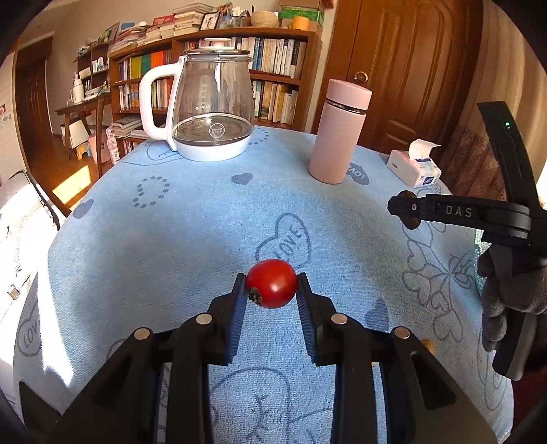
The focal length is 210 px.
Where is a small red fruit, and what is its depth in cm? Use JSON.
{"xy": [271, 283], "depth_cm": 10.7}
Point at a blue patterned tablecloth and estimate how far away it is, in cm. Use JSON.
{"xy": [171, 239], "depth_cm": 20.5}
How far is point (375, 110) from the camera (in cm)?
95.2
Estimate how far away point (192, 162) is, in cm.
31.5
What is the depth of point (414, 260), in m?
0.235
